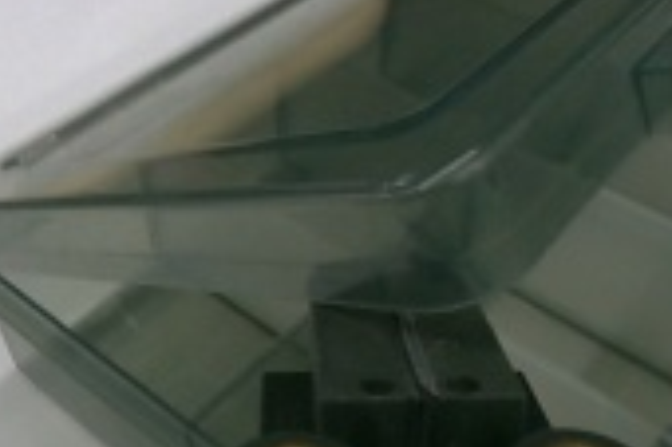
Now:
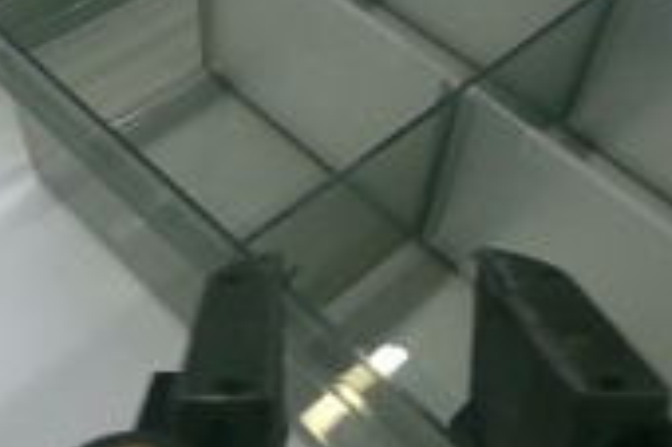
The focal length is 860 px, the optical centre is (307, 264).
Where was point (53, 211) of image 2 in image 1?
[31, 396]
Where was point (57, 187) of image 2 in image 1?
[33, 377]
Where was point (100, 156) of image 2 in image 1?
[62, 350]
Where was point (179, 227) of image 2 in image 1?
[138, 411]
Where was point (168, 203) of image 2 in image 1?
[126, 392]
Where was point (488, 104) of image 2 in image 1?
hidden
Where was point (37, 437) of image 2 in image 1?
out of view
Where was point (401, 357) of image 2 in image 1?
out of view
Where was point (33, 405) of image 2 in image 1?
out of view
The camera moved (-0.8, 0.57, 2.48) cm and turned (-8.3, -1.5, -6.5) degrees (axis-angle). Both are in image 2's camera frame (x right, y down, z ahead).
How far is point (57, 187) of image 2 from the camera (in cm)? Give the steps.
Same point in image 1: (33, 377)
Lens distortion: small
Corrected for the turn = (33, 377) rotated by (8.3, 1.5, 6.5) degrees = (55, 222)
Shift in y = 222 - 187 = 35 px
Pixels from centre = 222 - 264 = -42 px
Depth = (focal length × move down - pixels from centre × move ahead) / shift = (860 × 0.57 - (-42) × 2.48) / 35 = (490.2 - (-104.16)) / 35 = 594.36 / 35 = 17.0 cm
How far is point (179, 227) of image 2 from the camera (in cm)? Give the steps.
Same point in image 1: (138, 411)
Lens distortion: small
Corrected for the turn = (138, 411) rotated by (8.3, 1.5, 6.5) degrees = (155, 267)
Shift in y = 267 - 227 = 40 px
Pixels from centre = 267 - 264 = 3 px
Depth = (focal length × move down - pixels from centre × move ahead) / shift = (860 × 0.57 - 3 × 2.48) / 40 = (490.2 - 7.44) / 40 = 482.76 / 40 = 12.1 cm
